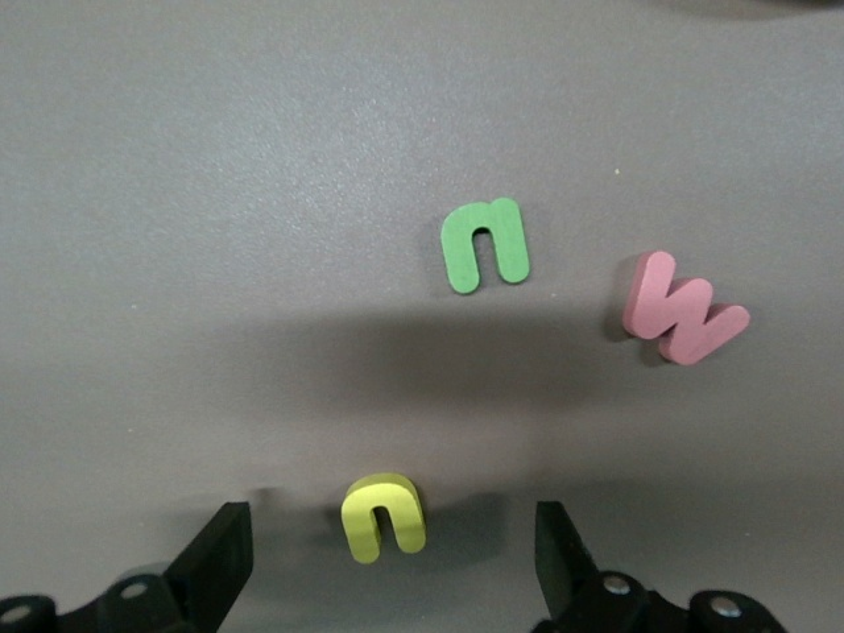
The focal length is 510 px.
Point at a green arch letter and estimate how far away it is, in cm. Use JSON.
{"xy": [499, 216], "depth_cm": 14.3}
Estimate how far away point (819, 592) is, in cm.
16.6
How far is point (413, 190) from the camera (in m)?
0.149
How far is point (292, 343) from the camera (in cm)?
15.3
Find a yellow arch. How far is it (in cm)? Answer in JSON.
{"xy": [388, 491], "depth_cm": 15.4}
